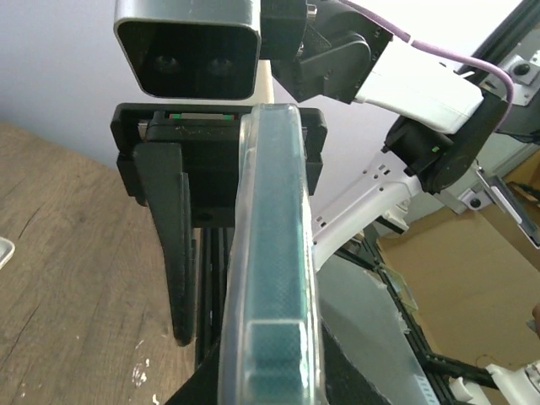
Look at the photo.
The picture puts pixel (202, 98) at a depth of 14 cm.
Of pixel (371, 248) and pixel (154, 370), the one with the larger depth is pixel (371, 248).
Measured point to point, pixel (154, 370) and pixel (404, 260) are 352 cm apart.
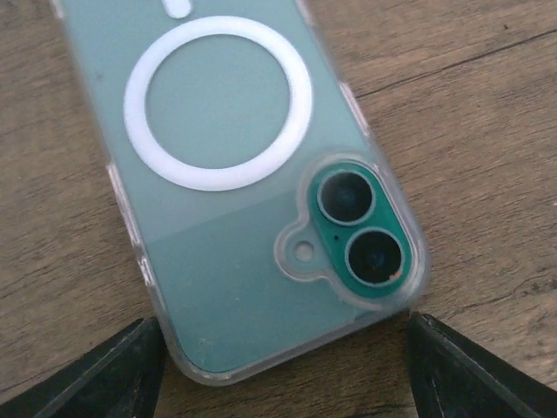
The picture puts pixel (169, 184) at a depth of 10 cm.
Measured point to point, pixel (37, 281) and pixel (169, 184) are 5 cm apart.
